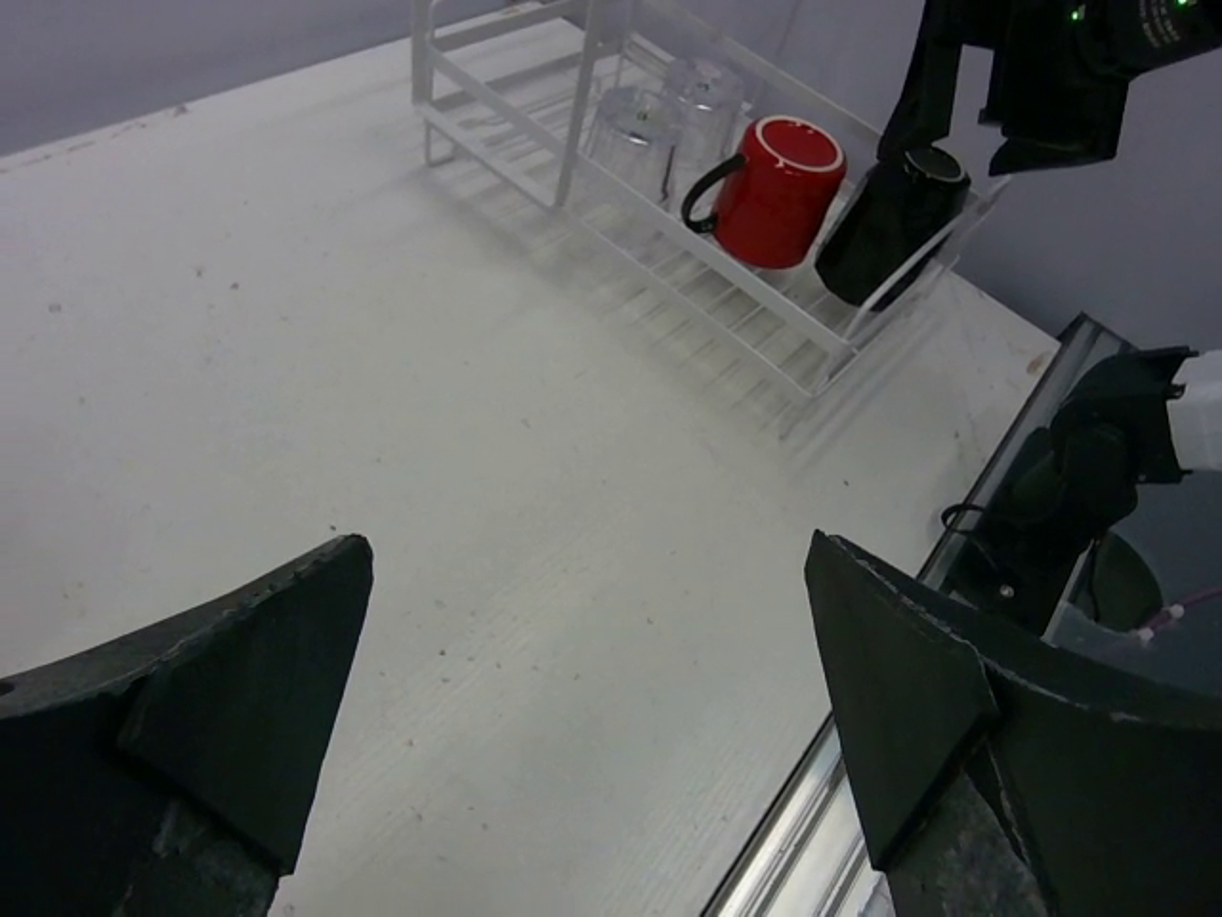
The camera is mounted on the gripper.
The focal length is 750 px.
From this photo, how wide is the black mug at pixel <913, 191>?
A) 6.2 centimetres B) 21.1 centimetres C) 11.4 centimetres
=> A)
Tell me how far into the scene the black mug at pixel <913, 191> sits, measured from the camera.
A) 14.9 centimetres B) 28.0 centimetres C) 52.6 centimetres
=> C)
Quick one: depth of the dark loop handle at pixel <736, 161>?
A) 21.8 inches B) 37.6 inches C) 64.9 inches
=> A)
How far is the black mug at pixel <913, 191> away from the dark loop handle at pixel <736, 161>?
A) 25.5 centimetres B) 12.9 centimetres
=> B)
